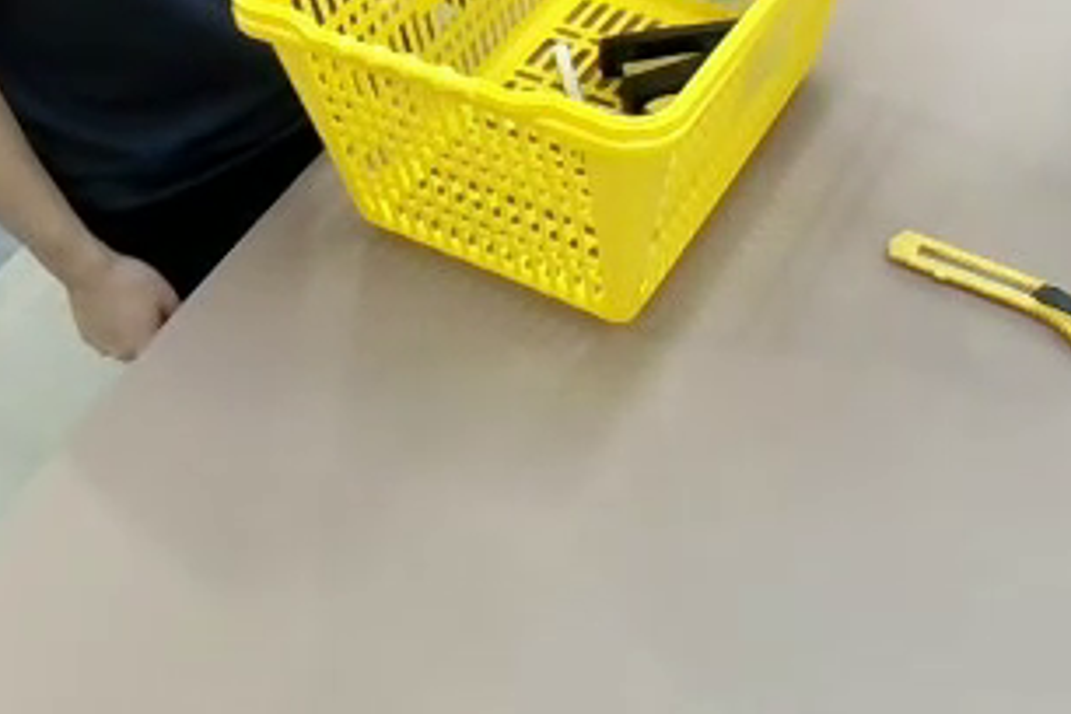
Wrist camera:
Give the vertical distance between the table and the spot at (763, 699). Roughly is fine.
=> 0.00 metres.
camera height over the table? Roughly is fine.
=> 0.57 metres.
